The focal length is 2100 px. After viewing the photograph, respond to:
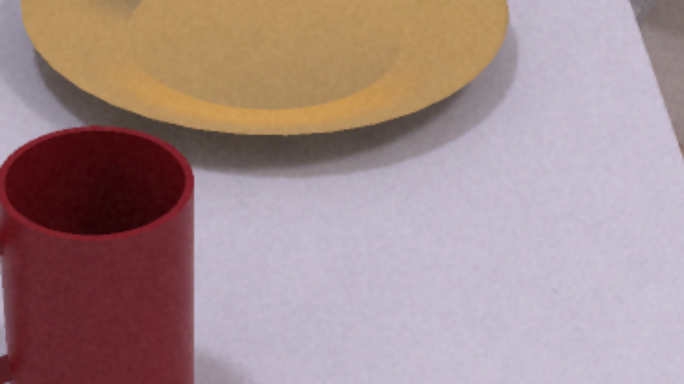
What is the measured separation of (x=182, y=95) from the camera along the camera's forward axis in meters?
0.962

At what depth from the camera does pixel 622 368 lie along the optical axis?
2.709 feet

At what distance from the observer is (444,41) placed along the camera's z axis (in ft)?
3.270

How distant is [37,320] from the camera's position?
0.733 metres
